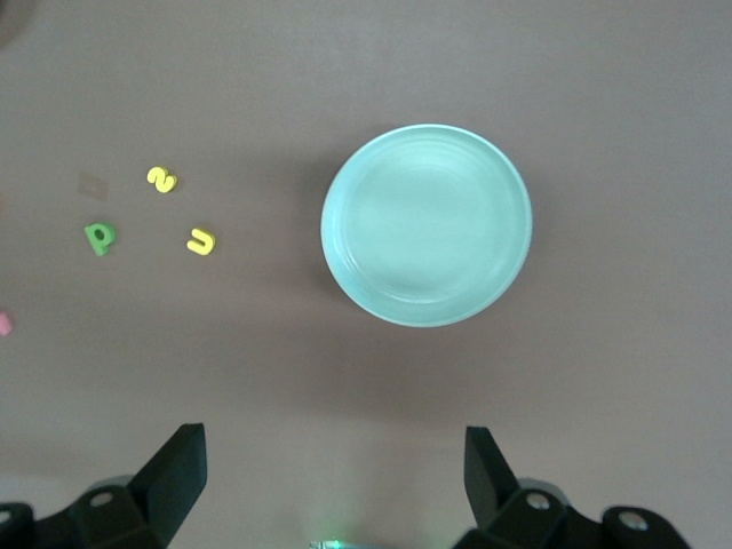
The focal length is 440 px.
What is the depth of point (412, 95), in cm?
40.2
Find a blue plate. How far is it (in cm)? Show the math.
Location: (426, 225)
Edges: (321, 225), (531, 225)
Size in the image = 531 - 321 = 210 px
True size ≈ 19.8 cm
Distance from the camera = focal length · true size / size in the image = 440 · 19.8 / 210 = 41.5 cm
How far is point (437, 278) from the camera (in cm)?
46.0
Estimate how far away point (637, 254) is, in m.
0.45
